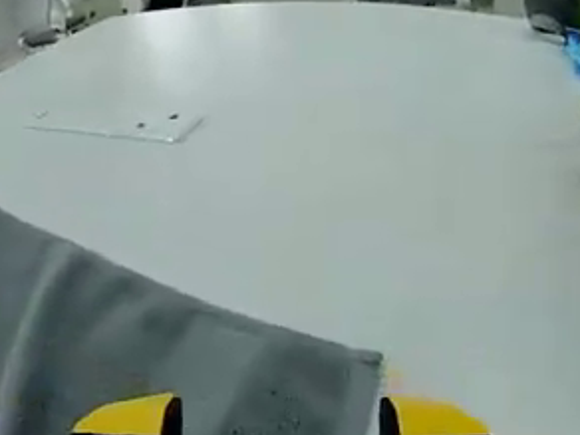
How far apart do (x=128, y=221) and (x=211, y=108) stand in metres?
0.182

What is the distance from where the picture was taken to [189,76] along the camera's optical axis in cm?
50.6

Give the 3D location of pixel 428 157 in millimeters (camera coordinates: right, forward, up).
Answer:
(106, 308, 45)

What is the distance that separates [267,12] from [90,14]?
11.670 feet

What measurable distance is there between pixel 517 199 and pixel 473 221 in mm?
45

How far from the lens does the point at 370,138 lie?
1.103 ft

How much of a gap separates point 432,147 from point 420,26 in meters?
0.393

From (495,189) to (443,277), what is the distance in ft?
0.316

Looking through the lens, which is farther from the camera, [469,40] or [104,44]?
[104,44]

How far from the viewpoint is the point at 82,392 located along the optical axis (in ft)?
0.580

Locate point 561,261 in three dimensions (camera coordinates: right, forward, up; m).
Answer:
(0.163, 0.213, -0.026)

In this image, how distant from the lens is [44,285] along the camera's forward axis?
0.775 ft

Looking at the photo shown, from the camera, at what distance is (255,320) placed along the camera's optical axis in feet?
0.682

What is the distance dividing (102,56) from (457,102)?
0.613 metres

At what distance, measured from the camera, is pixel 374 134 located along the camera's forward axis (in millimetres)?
342

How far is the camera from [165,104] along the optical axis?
440 millimetres

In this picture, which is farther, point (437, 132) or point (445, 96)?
point (445, 96)

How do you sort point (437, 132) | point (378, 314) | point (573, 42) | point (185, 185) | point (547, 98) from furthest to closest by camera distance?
point (573, 42) > point (547, 98) > point (437, 132) > point (185, 185) > point (378, 314)

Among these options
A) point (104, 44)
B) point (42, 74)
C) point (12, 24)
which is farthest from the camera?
point (12, 24)

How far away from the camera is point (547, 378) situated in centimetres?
16.0

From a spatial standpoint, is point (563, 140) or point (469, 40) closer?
point (563, 140)

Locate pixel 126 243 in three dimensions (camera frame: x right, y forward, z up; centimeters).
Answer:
(-10.8, 26.3, -1.7)

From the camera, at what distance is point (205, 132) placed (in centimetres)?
37.3
